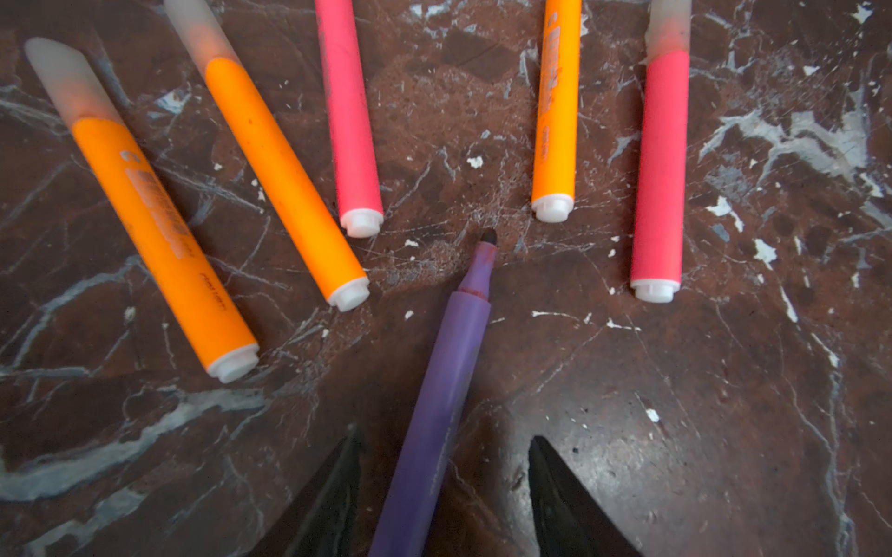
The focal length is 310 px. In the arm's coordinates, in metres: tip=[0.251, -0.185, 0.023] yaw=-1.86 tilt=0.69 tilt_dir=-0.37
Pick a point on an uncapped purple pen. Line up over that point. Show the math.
Uncapped purple pen: pixel (449, 347)
Where the gripper would land: (440, 452)
Gap right in the image: about 0.003 m
Gap up in the image: about 0.030 m
Image right, in the arm's axes = (cos(yaw), sin(yaw)) = (cos(-1.86), sin(-1.86)) = (-0.285, -0.958)
Image up, in the arm's axes = (-sin(yaw), cos(yaw)) = (0.958, -0.285)
Move = gap right * image right + gap up * image up = 0.003 * (-0.285, -0.958) + 0.030 * (0.958, -0.285) = (0.028, -0.011) m
Goal = tip + move = (0.251, -0.185) + (0.028, -0.011) = (0.279, -0.196) m
Length of the move = sqrt(0.028^2 + (-0.011)^2) = 0.030 m
Lined up before moving (within 0.02 m)? 0.030 >= 0.02, so no
